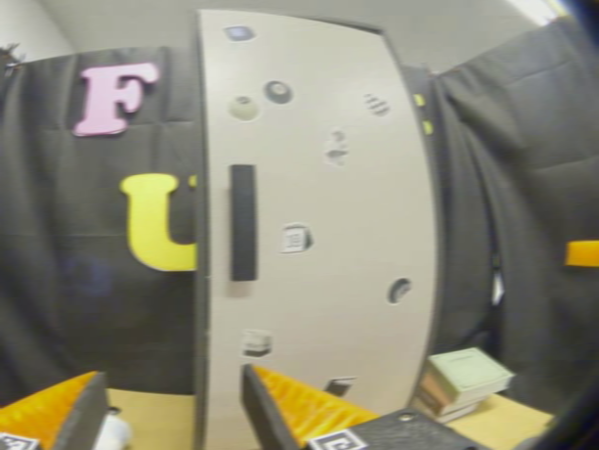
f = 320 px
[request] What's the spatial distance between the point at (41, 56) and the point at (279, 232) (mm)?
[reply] 2495mm.
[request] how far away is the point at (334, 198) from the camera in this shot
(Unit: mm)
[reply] 421mm.
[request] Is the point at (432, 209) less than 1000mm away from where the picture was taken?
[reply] Yes.
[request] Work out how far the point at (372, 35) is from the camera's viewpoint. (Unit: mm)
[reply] 485mm.
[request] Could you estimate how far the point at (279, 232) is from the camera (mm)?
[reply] 403mm.
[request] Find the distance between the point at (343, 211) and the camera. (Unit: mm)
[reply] 421mm.
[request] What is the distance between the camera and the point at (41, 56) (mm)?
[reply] 1401mm.
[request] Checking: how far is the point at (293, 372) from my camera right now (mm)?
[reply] 388mm.
